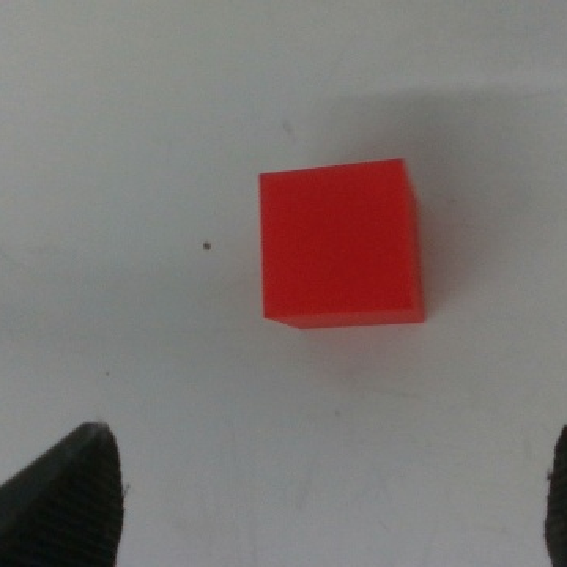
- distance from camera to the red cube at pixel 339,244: 8.9 inches.
